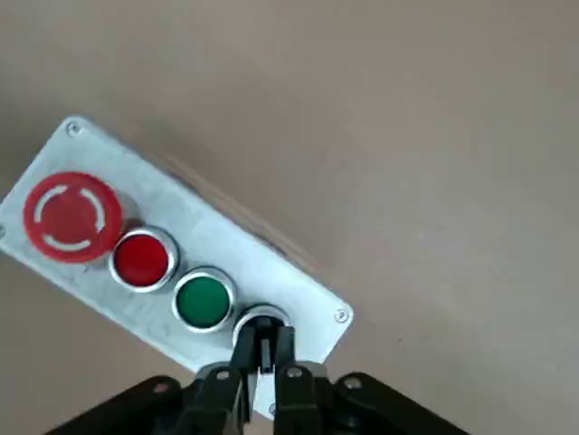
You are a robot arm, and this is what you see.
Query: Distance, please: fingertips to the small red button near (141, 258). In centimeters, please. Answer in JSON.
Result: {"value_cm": 6.9}
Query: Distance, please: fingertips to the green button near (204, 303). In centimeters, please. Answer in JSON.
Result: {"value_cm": 3.5}
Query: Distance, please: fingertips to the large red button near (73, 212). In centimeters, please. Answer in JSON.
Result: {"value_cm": 10.0}
